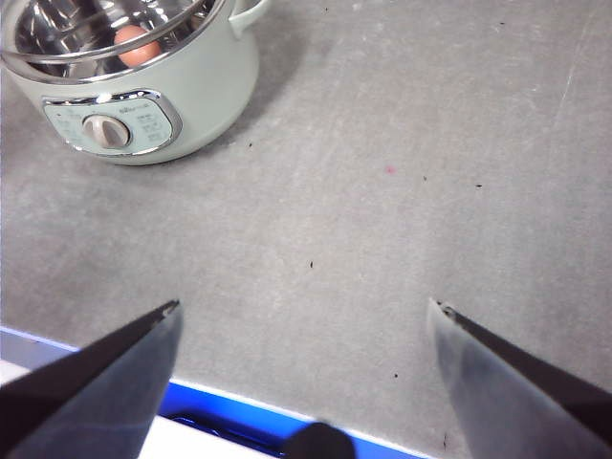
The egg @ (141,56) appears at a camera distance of 36.2 centimetres.
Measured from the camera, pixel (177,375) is 37.3 centimetres away.
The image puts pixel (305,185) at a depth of 45.0 centimetres.
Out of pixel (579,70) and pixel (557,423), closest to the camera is pixel (557,423).
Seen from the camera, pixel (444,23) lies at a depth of 53.9 centimetres.
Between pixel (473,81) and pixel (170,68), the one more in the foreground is pixel (170,68).
